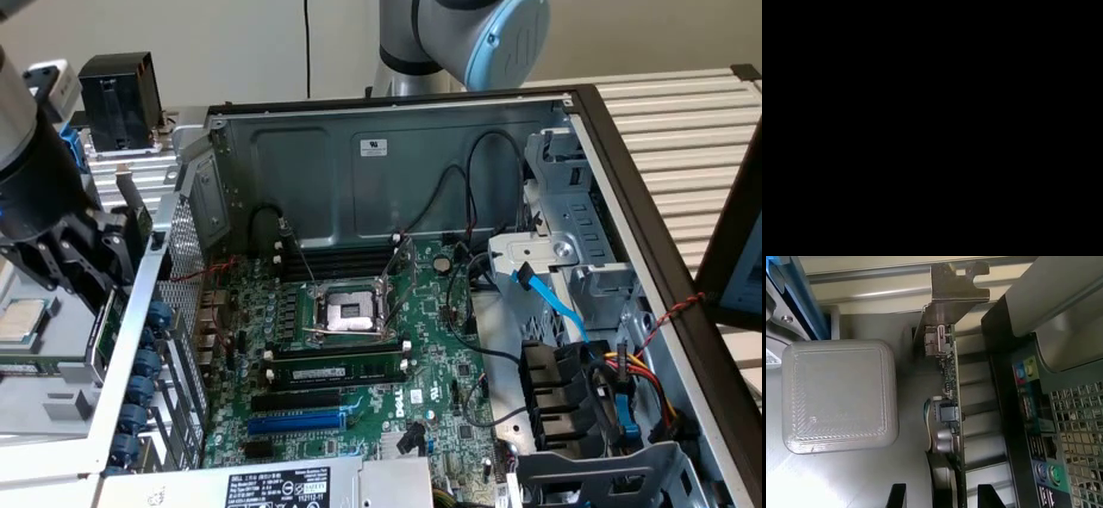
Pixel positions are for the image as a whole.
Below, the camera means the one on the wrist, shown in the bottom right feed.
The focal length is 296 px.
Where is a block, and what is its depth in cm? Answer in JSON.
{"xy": [839, 398], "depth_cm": 7.1}
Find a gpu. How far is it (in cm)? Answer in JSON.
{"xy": [954, 386], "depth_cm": 13.3}
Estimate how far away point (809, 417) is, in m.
0.070
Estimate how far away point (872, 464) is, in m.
0.205
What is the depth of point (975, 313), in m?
0.239
